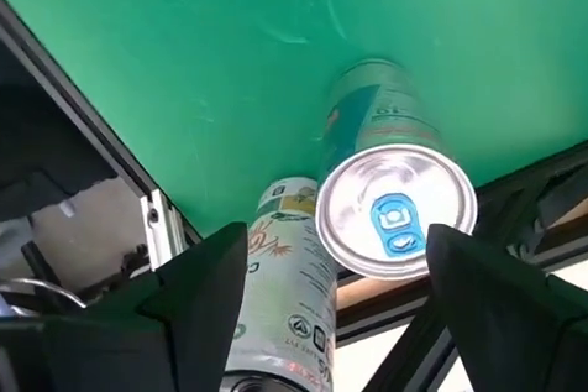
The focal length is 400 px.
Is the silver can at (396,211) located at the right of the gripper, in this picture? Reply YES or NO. YES
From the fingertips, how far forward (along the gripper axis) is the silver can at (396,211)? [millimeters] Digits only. 22
